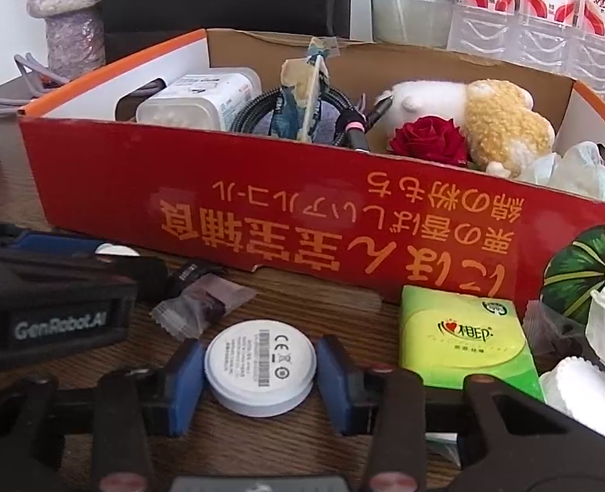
Pick the farther one: the spot at <191, 264> or the spot at <389, 465>.
=> The spot at <191, 264>.
Find the depth of the spot at <429, 73>.
=> 343 millimeters.
The spot at <460, 150>: how much farther than the spot at <189, 188>?
=> 83 millimeters.
Find the depth of the spot at <59, 217>.
=> 233 millimeters.
In three-dimensional space, how far apart are the spot at <59, 217> and the spot at <429, 73>?
=> 291 millimeters.
